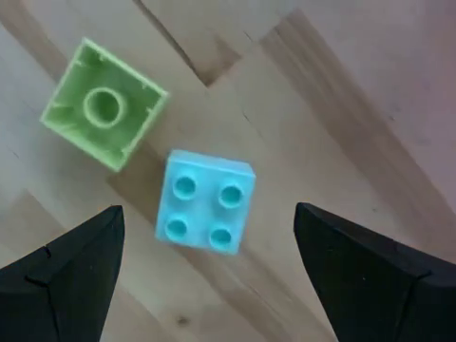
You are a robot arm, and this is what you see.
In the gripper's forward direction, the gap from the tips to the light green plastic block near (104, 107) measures 0.011 m.
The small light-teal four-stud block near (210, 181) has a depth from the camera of 0.109 m.
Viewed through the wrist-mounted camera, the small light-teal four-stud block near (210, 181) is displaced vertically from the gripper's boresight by 0.013 m up.
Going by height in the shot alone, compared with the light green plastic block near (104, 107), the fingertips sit lower.
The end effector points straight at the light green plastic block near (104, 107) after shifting 0.039 m to the left and 0.038 m up.
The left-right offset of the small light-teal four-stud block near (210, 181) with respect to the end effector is 0.002 m to the left.
